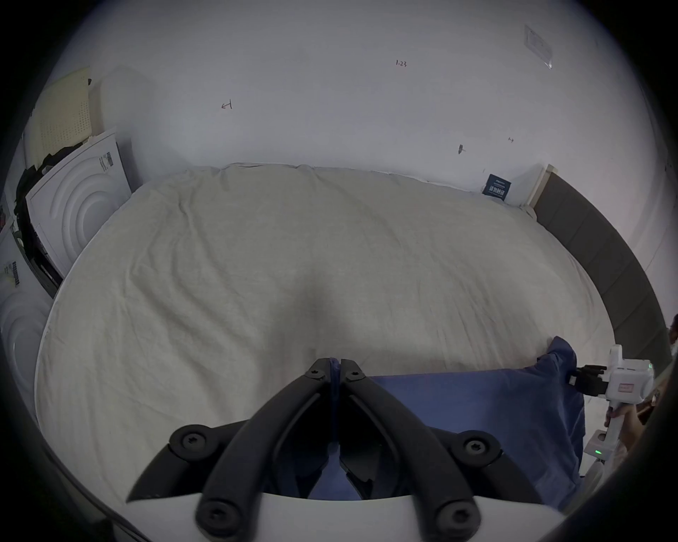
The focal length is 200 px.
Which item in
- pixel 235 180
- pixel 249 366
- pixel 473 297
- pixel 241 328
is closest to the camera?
pixel 249 366

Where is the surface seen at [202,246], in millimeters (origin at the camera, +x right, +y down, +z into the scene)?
(-271, -51, 338)

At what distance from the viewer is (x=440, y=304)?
312 millimetres

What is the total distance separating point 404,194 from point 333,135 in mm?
373

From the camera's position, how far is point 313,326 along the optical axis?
0.867ft

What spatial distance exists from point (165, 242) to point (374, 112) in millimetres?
785

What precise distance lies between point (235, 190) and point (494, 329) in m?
0.709

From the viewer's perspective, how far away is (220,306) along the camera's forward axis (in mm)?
262

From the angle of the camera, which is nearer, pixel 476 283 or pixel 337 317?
pixel 337 317

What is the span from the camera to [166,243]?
1.092 ft

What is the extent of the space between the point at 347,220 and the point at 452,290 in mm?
266

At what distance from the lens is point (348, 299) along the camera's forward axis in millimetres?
300

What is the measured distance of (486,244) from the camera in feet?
1.510

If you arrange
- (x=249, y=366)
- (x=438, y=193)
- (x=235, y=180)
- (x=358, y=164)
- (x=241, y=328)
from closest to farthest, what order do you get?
1. (x=249, y=366)
2. (x=241, y=328)
3. (x=235, y=180)
4. (x=438, y=193)
5. (x=358, y=164)

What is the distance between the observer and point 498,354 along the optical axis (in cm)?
25.4

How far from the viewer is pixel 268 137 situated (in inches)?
25.58

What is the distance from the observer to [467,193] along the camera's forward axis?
726 millimetres

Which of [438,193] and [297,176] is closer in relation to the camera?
[297,176]

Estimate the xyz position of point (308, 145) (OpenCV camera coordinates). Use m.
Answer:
(-0.122, -0.499, 0.685)

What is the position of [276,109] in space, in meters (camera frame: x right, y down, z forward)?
(-0.235, -0.611, 0.567)

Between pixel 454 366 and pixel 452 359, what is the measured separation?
1.2cm

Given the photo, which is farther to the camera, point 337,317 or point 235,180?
point 235,180

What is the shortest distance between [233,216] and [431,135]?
78.7 cm
